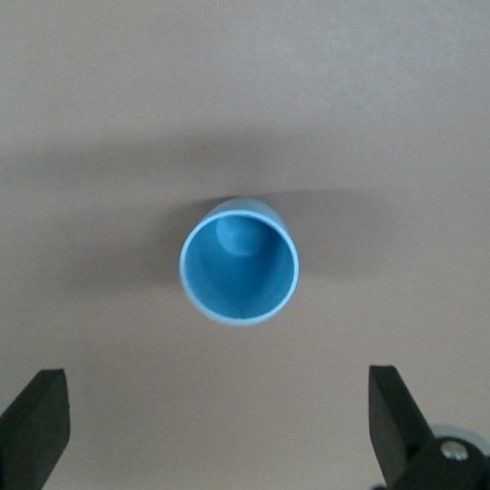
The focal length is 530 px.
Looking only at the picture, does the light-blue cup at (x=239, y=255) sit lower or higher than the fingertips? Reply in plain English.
In the picture, the light-blue cup at (x=239, y=255) appears higher than the fingertips.
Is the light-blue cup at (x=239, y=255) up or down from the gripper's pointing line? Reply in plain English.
In the gripper frame, the vertical direction toward the light-blue cup at (x=239, y=255) is down.
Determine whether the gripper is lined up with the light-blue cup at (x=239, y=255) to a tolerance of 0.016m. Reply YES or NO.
NO
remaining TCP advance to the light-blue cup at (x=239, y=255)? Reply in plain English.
Along the gripper's pointing direction, the light-blue cup at (x=239, y=255) lies ahead of the fingertips by 29.2cm.
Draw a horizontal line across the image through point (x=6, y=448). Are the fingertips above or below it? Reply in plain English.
In the image, the fingertips are above point (x=6, y=448).
